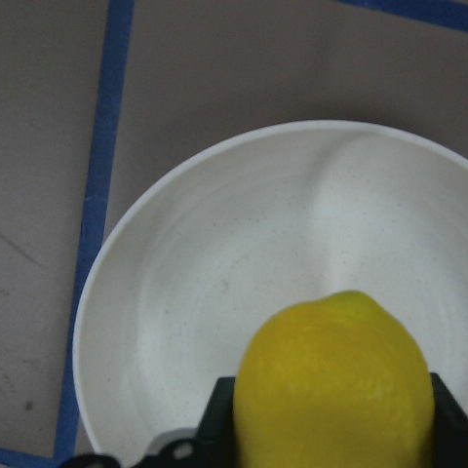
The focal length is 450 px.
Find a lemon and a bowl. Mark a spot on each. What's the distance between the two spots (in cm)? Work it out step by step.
Lemon: at (332, 385), depth ~ 13.8 cm
Bowl: at (289, 214), depth ~ 18.9 cm
Difference in the image plane ~ 5.6 cm
Depth difference = 18.9 - 13.8 = 5.1 cm
Distance = sqrt(difference in the image plane**2 + depth difference**2) = sqrt(5.6**2 + 5.1**2) = 7.6 cm
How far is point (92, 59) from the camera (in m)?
0.184
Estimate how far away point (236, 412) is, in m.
0.143
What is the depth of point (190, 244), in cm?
18.9
